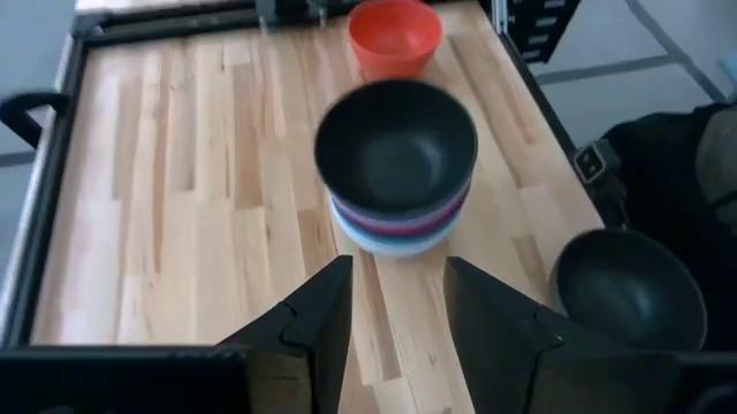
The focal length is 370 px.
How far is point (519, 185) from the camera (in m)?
0.534
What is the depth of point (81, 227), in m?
0.489
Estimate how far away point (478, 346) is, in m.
0.083
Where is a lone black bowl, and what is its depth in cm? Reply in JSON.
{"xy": [628, 289], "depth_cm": 43.4}
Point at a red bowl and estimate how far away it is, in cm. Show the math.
Pixel: (393, 36)
Edge pixels: (349, 40), (441, 40)
Apparent span = 441 - 349 = 92 px
True span ≈ 14.4 cm
Distance = focal length * true span / apparent span = 370 * 14.4 / 92 = 57.9 cm
